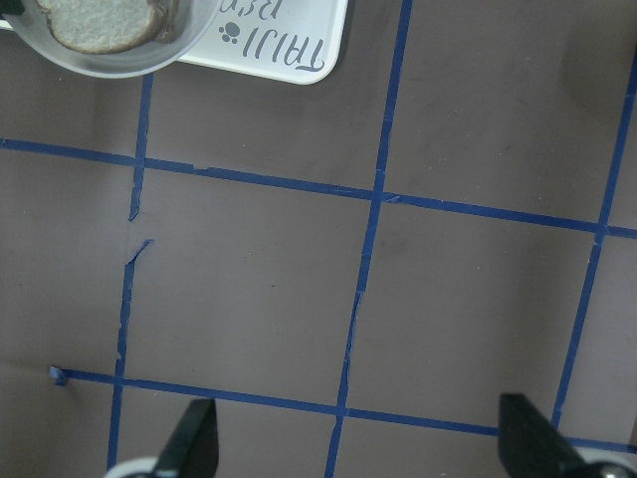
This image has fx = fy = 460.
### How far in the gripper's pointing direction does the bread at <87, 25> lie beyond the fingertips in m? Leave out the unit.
0.198

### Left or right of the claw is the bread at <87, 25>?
left

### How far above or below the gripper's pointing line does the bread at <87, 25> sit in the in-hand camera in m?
up by 0.193

